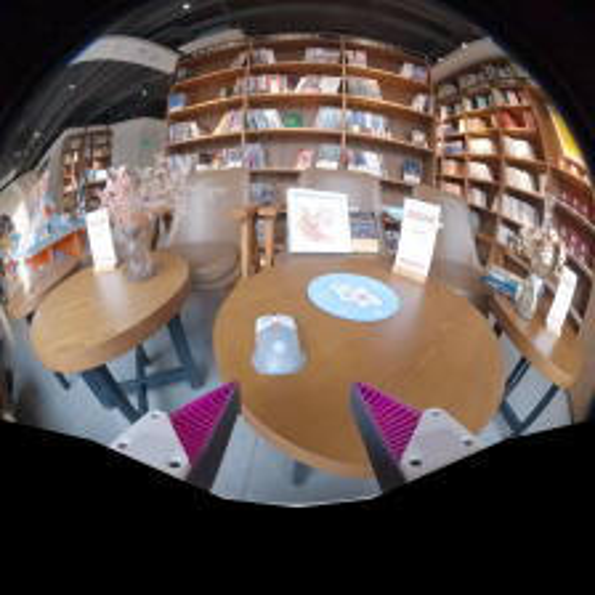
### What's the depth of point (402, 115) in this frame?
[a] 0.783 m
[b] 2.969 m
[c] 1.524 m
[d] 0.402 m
[c] 1.524 m

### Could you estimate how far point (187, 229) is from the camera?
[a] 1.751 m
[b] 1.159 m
[b] 1.159 m

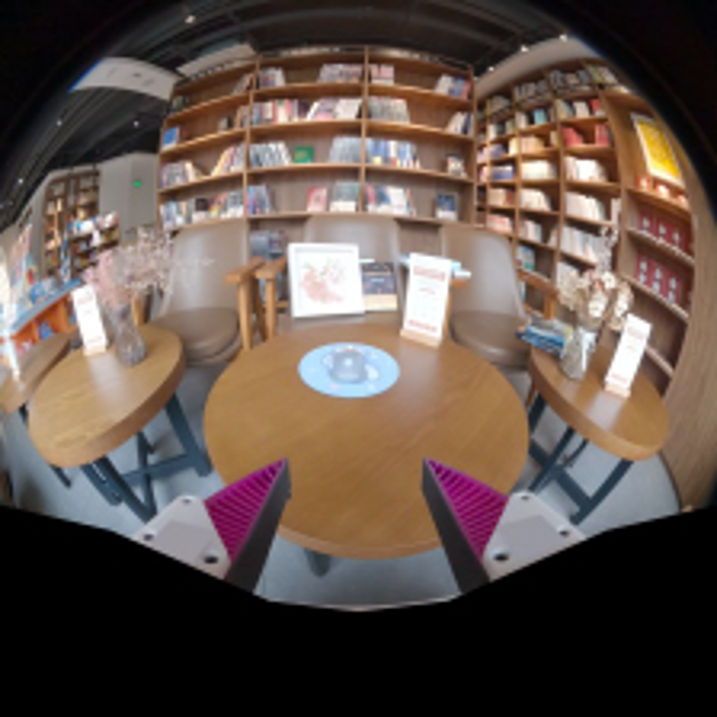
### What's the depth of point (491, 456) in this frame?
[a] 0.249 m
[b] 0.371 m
[b] 0.371 m

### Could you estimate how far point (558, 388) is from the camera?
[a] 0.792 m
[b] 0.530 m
[b] 0.530 m

